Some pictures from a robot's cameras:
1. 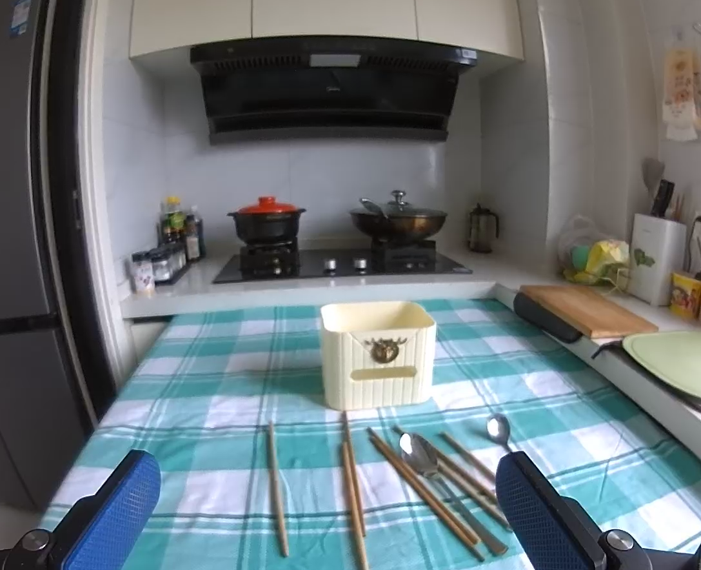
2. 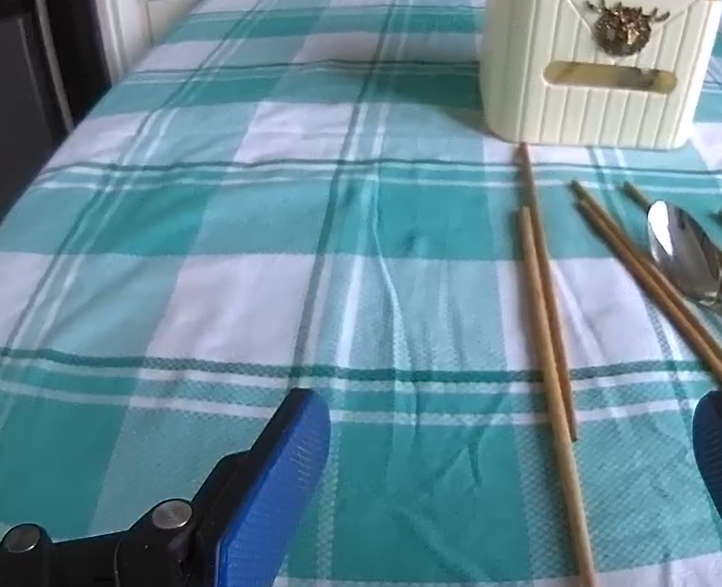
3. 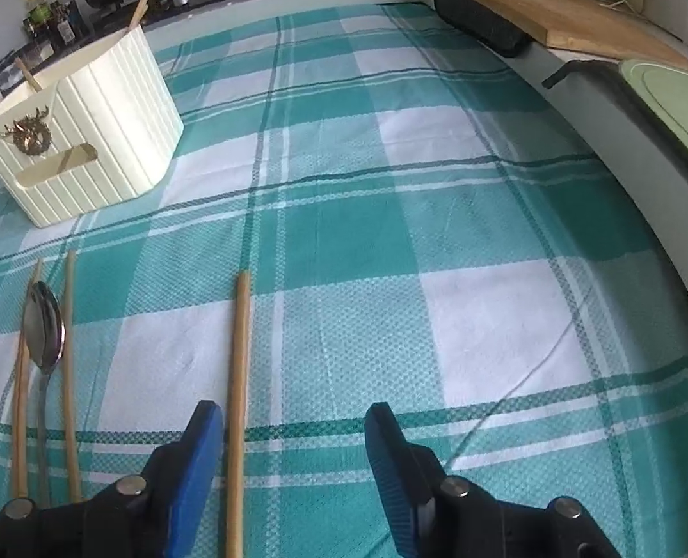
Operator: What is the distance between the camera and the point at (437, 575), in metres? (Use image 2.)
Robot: 0.190
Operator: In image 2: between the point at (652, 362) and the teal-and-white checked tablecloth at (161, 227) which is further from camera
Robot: teal-and-white checked tablecloth at (161, 227)
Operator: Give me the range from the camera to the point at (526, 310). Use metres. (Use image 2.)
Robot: 0.279
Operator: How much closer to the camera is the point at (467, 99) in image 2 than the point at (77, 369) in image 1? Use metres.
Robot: 0.450
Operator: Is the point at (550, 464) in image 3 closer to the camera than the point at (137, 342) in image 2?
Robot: yep
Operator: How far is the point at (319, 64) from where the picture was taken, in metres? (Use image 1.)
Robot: 1.178
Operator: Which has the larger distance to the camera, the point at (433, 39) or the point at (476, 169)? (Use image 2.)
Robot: point at (433, 39)
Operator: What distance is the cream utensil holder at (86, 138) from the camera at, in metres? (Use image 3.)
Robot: 0.239
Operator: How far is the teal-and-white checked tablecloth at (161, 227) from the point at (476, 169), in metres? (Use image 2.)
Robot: 0.210
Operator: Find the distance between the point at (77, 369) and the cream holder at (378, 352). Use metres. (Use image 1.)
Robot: 0.867
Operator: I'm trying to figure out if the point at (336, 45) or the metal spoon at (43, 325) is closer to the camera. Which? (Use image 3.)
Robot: metal spoon at (43, 325)
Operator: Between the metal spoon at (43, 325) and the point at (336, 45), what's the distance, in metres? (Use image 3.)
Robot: 0.460
